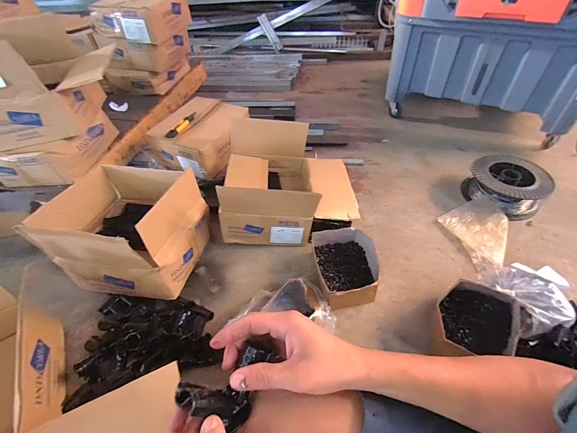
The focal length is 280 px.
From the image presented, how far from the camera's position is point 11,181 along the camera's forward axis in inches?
38.67

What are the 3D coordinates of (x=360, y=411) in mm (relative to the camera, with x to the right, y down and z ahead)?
(77, 210, 305)

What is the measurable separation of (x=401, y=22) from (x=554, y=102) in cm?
70.2

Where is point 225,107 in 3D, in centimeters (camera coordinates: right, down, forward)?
(-25.8, -44.7, 116.6)

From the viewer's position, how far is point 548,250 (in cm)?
86.8

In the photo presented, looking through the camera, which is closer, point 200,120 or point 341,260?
point 341,260

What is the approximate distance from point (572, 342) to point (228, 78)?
2180mm

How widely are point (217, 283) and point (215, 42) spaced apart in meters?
2.38

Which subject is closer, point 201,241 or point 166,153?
point 201,241

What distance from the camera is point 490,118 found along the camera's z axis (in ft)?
4.29

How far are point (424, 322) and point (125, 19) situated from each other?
5.154 feet

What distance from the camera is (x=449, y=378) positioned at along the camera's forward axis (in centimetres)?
30.4

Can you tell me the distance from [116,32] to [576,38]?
69.83 inches

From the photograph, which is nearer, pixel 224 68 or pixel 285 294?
pixel 285 294

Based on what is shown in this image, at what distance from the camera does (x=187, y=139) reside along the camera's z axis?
1050 millimetres

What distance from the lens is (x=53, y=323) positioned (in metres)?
0.72

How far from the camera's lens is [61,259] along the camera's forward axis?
765mm

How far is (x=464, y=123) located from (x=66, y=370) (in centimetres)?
176.8

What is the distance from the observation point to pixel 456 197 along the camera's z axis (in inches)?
41.22

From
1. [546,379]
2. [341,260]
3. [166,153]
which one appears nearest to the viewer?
[546,379]

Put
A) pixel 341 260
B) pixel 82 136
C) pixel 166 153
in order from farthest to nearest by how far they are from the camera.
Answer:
1. pixel 166 153
2. pixel 82 136
3. pixel 341 260

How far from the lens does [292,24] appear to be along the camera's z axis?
232.1 cm

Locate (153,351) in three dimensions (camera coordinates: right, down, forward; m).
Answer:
(-0.327, 0.328, 0.688)
